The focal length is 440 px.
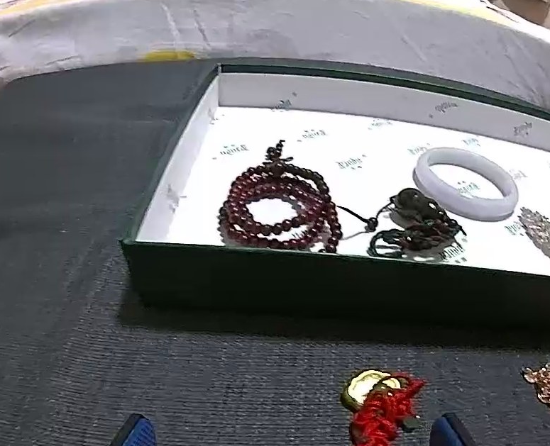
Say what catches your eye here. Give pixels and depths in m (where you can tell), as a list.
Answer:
- black cord pendant (410, 227)
- green tray (407, 298): 0.159 m
- red knotted charm (375, 440): 0.121 m
- bed (295, 6): 0.497 m
- white bangle (463, 183)

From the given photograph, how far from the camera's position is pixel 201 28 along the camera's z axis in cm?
51.3

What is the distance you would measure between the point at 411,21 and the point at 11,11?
1.916 feet

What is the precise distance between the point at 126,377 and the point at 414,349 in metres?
0.111

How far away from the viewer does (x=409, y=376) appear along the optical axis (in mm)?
147

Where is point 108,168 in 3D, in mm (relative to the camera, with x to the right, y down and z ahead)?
(-102, -37, 258)

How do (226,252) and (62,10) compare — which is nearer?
(226,252)

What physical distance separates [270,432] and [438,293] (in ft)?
0.265

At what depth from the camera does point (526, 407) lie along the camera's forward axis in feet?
0.460

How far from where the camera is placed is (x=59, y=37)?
523 millimetres

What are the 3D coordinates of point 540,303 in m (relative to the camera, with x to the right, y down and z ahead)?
(0.110, 0.029, 0.156)

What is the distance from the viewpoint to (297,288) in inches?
6.25

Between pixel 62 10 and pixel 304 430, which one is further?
pixel 62 10

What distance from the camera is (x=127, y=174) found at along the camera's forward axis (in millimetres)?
253

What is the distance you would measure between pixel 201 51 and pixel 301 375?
0.470 m

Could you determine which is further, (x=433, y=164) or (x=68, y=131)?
(x=68, y=131)

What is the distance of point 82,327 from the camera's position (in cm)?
16.3

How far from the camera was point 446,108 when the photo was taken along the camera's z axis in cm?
32.1
